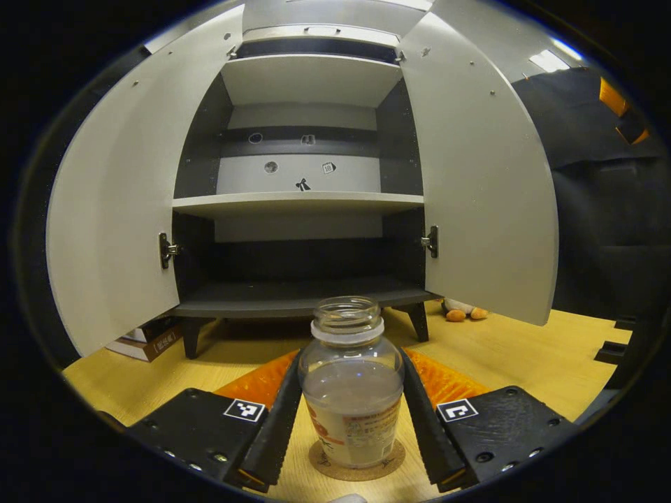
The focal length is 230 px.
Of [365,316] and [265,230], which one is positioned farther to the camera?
[265,230]

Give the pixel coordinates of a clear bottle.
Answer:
(351, 392)

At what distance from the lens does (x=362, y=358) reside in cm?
10.6

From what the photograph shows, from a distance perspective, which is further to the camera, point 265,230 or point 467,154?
point 265,230

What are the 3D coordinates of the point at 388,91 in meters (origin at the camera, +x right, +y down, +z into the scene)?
(0.138, -0.539, 0.494)

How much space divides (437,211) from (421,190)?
0.078 metres

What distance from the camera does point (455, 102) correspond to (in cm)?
24.5

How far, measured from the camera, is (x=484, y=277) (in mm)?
253

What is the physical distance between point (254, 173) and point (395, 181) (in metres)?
0.378

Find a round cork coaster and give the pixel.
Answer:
(324, 467)

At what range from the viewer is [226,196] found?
12.59 inches

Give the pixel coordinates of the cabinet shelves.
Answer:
[298, 203]

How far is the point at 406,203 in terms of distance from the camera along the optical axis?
0.392 m

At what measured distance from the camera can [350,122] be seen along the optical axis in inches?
23.71

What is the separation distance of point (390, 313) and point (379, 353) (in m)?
0.501

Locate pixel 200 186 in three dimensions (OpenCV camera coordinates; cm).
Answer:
(-30.8, -16.5, 42.8)

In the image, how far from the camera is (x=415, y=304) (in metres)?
0.403

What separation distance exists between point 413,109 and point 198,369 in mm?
718

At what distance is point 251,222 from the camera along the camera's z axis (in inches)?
22.26

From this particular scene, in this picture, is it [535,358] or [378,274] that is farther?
[378,274]
